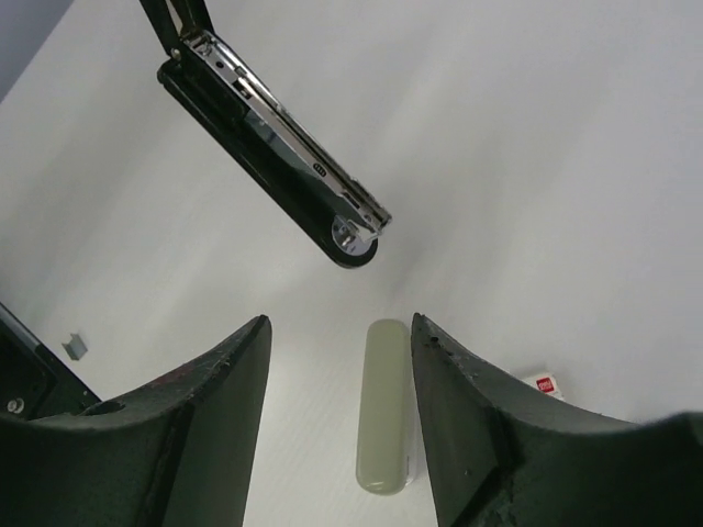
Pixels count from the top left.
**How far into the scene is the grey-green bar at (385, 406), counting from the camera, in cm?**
Maybe 25.8 centimeters.

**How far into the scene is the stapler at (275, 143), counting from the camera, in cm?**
Maybe 21.5 centimeters.

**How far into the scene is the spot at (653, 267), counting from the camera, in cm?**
Maybe 27.7 centimeters.

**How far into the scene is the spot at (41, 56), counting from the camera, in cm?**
Maybe 55.3 centimeters.

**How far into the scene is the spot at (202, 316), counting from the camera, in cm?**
Maybe 36.9 centimeters.

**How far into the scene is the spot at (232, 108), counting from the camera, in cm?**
Maybe 21.1 centimeters.

